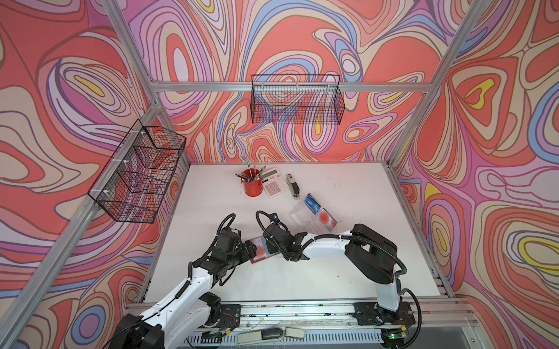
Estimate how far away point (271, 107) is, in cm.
103.3
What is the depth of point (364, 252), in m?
0.501
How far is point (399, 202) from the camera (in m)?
1.079
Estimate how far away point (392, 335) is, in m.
0.725
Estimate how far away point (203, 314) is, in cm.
60.9
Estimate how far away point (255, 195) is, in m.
1.100
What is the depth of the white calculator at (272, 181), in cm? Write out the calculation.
Physical span ≈ 16.0 cm
Opposite edges: (266, 168), (279, 194)
Span in the image = √((279 - 266)² + (194 - 168)²) = 29 px
Focal length ≈ 210 px
Depth = focal length × physical span / span in the image = 210 × 16.0 / 29 = 115.9 cm
